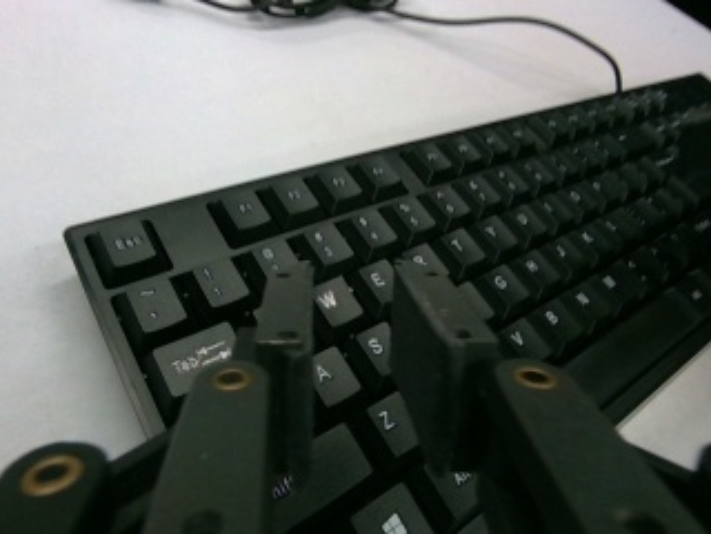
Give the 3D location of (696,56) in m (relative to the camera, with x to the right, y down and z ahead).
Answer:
(0.295, -0.183, 0.444)

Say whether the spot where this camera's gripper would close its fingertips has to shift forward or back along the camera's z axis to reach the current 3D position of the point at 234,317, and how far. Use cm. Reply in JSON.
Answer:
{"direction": "forward", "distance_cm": 2.1}

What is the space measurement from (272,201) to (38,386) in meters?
0.09

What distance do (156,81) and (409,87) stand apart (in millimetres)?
136

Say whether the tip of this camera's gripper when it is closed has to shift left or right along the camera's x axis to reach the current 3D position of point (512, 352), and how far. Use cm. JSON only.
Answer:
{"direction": "right", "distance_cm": 4.9}

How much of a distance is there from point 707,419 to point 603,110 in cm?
16.3

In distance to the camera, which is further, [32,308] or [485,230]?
[485,230]

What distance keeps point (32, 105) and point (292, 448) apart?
18.2 centimetres

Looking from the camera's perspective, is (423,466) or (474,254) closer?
(423,466)

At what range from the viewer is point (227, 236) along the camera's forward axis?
0.15m

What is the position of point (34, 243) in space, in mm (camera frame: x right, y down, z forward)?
(-103, -8, 146)

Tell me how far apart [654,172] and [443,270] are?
153mm

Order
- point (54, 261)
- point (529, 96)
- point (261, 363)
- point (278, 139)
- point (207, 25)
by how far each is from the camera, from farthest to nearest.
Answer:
1. point (529, 96)
2. point (207, 25)
3. point (278, 139)
4. point (54, 261)
5. point (261, 363)

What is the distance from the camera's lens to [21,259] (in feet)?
0.46

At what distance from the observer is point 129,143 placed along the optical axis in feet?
0.60

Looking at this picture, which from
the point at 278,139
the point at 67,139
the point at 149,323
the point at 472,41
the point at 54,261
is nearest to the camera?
the point at 149,323

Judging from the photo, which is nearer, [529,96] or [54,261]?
[54,261]

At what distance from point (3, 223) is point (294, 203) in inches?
3.72

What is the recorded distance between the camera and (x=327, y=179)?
0.17 m

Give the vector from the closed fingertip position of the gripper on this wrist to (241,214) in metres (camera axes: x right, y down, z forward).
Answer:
(-0.036, -0.024, 0.037)

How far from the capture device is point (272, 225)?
15.4 centimetres

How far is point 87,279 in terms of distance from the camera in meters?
0.13

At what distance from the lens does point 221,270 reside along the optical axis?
0.14 metres

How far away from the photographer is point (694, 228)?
0.769 ft

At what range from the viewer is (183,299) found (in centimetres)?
13.2

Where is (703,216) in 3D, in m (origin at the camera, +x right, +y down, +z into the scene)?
(0.165, -0.024, 0.244)

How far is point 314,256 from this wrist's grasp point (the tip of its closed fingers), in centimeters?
4.2
